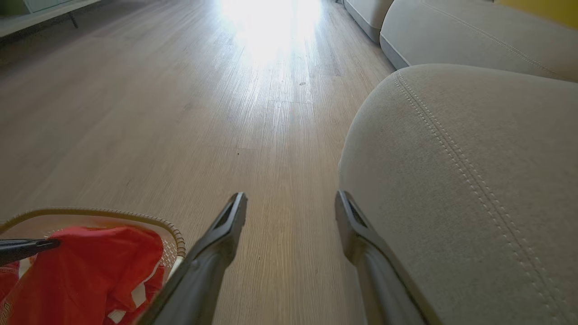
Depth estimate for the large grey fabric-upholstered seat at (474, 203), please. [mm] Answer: 174
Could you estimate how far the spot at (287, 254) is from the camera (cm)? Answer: 46.8
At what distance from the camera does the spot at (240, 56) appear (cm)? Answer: 121.9
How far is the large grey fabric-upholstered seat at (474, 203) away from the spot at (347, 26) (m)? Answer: 2.044
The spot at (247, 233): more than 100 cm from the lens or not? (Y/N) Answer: N.
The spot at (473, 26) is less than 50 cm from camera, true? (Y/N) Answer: N.
